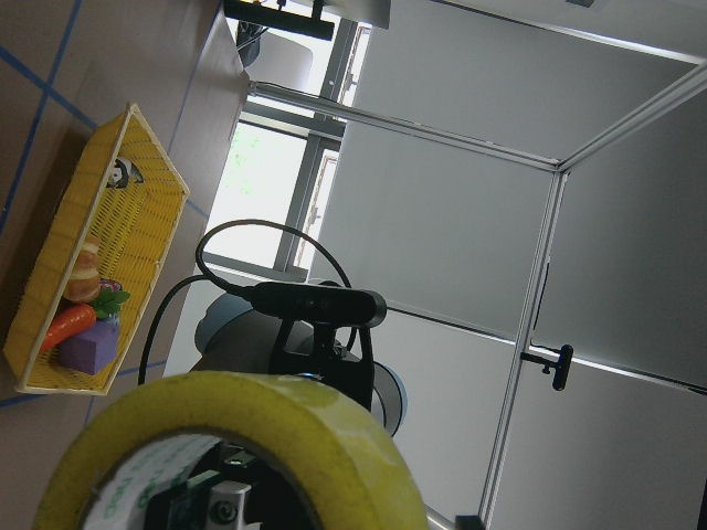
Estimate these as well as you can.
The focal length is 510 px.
Where along the depth axis is pixel (61, 46), counting from the camera?
62 centimetres

which of pixel (333, 332) and pixel (44, 139) does the camera see from farther away
pixel (44, 139)

i need the depth for pixel (305, 27)
117 centimetres

Say which is more distant from the camera: pixel (206, 21) or pixel (241, 419).
pixel (206, 21)

How far off is pixel (82, 454) from whoever took this picture?
18 centimetres

